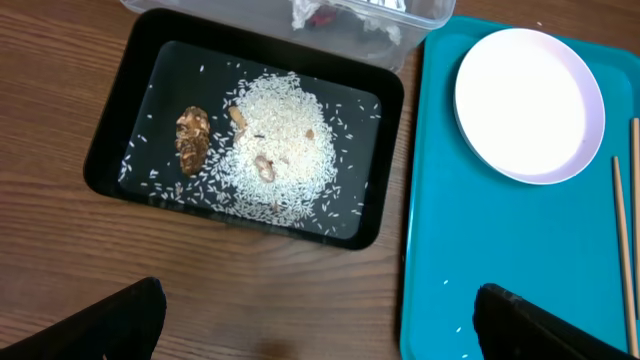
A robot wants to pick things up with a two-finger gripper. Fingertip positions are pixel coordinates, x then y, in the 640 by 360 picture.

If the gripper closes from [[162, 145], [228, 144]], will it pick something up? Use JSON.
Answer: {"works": true}

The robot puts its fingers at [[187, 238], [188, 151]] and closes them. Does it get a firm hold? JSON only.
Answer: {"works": false, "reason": "finger_hits_object"}

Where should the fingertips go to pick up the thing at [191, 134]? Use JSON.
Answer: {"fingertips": [[170, 143], [219, 143]]}

